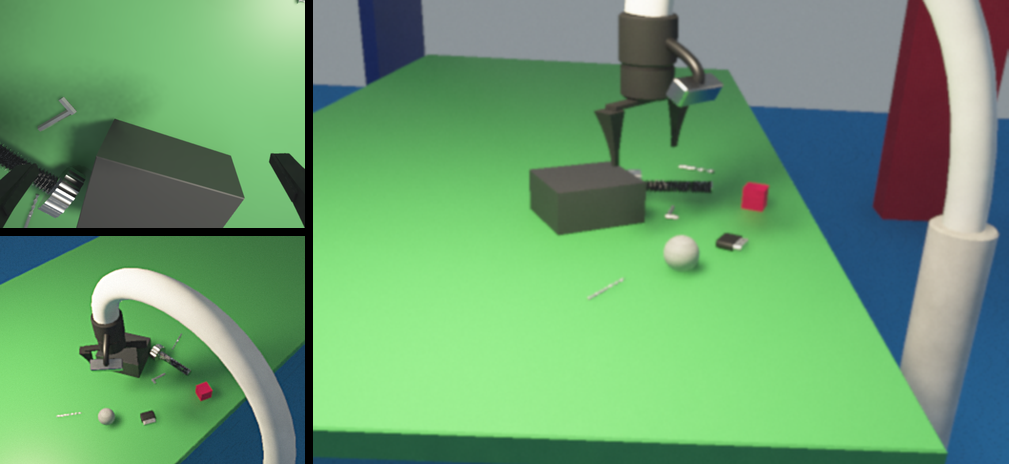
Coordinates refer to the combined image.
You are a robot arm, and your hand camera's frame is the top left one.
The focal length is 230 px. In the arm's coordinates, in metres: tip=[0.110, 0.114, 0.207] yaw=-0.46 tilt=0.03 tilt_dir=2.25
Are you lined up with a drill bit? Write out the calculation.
Drill bit: at (31, 211)
Going straight down, the gripper lands at: (166, 78)
Error right in the image ≈ -0.176 m
Error up in the image ≈ -0.165 m
Image right, in the arm's axes = (cos(yaw), sin(yaw)) = (cos(-0.46), sin(-0.46)) = (0.896, -0.444)
Image up, in the arm's axes = (-sin(yaw), cos(yaw)) = (0.444, 0.896)
Move = error right × image right + error up × image up = -0.176 × (0.896, -0.444) + (-0.165) × (0.444, 0.896) = (-0.231, -0.070) m
New position = tip + move = (0.110, 0.114) + (-0.231, -0.070) = (-0.121, 0.044) m
Length of the move = √((-0.231)² + (-0.070)²) = 0.241 m
Lined up (within 0.02 m)? 0.241 ≥ 0.02, so no
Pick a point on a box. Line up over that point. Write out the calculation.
Box: at (158, 183)
Going straight down, the gripper lands at: (166, 78)
Error right in the image ≈ -0.008 m
Error up in the image ≈ -0.068 m
Image right, in the arm's axes = (cos(yaw), sin(yaw)) = (cos(-0.46), sin(-0.46)) = (0.896, -0.444)
Image up, in the arm's axes = (-sin(yaw), cos(yaw)) = (0.444, 0.896)
Move = error right × image right + error up × image up = -0.008 × (0.896, -0.444) + (-0.068) × (0.444, 0.896) = (-0.037, -0.057) m
New position = tip + move = (0.110, 0.114) + (-0.037, -0.057) = (0.073, 0.057) m
Length of the move = √((-0.037)² + (-0.057)²) = 0.068 m
Lined up to begin with (within 0.02 m)? 0.068 ≥ 0.02, so no
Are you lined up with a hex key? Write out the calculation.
Hex key: at (59, 116)
Going straight down, the gripper lands at: (166, 78)
Error right in the image ≈ -0.103 m
Error up in the image ≈ -0.032 m
Image right, in the arm's axes = (cos(yaw), sin(yaw)) = (cos(-0.46), sin(-0.46)) = (0.896, -0.444)
Image up, in the arm's axes = (-sin(yaw), cos(yaw)) = (0.444, 0.896)
Move = error right × image right + error up × image up = -0.103 × (0.896, -0.444) + (-0.032) × (0.444, 0.896) = (-0.106, 0.017) m
New position = tip + move = (0.110, 0.114) + (-0.106, 0.017) = (0.004, 0.131) m
Length of the move = √((-0.106)² + 0.017²) = 0.107 m
Lined up (within 0.02 m)? 0.107 ≥ 0.02, so no
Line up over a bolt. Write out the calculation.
Bolt: at (46, 181)
Going straight down, the gripper lands at: (166, 78)
Error right in the image ≈ -0.121 m
Error up in the image ≈ -0.092 m
Image right, in the arm's axes = (cos(yaw), sin(yaw)) = (cos(-0.46), sin(-0.46)) = (0.896, -0.444)
Image up, in the arm's axes = (-sin(yaw), cos(yaw)) = (0.444, 0.896)
Move = error right × image right + error up × image up = -0.121 × (0.896, -0.444) + (-0.092) × (0.444, 0.896) = (-0.149, -0.029) m
New position = tip + move = (0.110, 0.114) + (-0.149, -0.029) = (-0.039, 0.085) m
Length of the move = √((-0.149)² + (-0.029)²) = 0.152 m
Lined up to begin with (within 0.02 m)? 0.152 ≥ 0.02, so no
